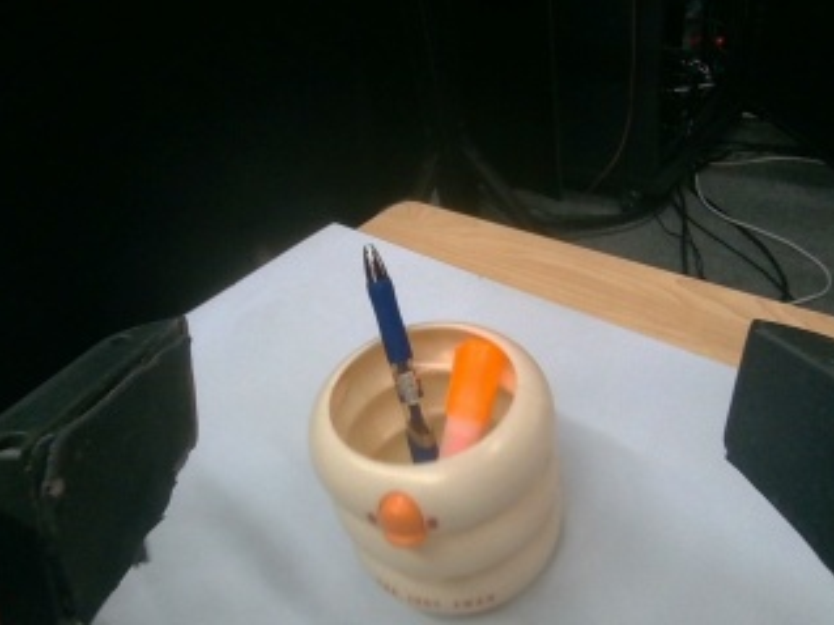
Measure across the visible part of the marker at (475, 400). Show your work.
Real span ≈ 2.0 cm
Endpoints: (448, 394), (493, 405)
Span in pixels = sqrt((493 - 448)^2 + (405 - 394)^2) = 46 px
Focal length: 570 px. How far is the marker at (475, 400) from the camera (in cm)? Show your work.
Depth = focal length * real span / span in pixels = 570 * 2.0 / 46 = 24.8 cm
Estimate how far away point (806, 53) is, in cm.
143.7
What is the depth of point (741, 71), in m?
1.714
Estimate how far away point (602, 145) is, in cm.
143.2
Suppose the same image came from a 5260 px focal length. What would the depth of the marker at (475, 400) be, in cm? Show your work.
Depth = focal length * real span / span in pixels = 5260 * 2.0 / 46 = 228.7 cm
